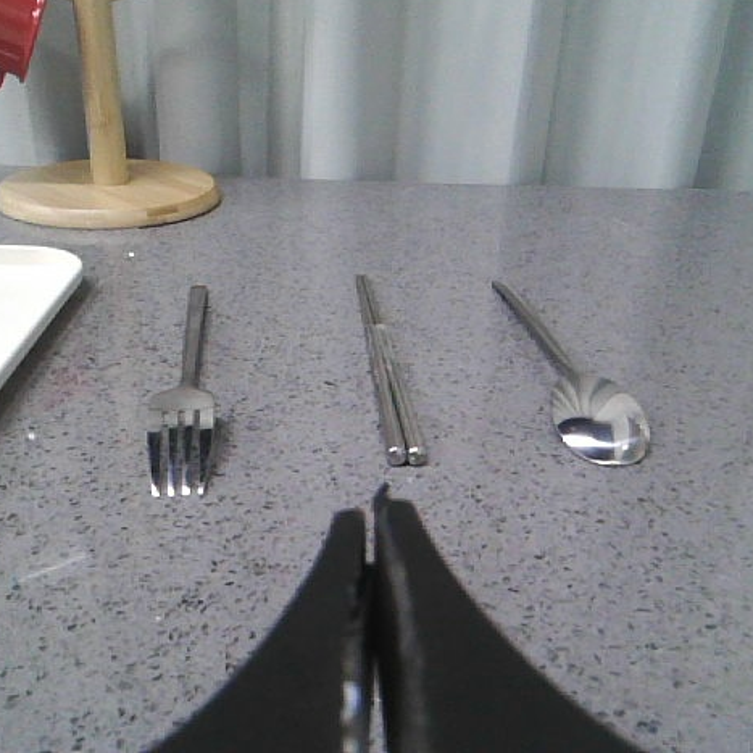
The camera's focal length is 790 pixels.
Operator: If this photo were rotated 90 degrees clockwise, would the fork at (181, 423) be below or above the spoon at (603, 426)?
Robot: Above.
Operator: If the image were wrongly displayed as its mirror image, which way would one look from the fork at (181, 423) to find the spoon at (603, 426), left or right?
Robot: Left.
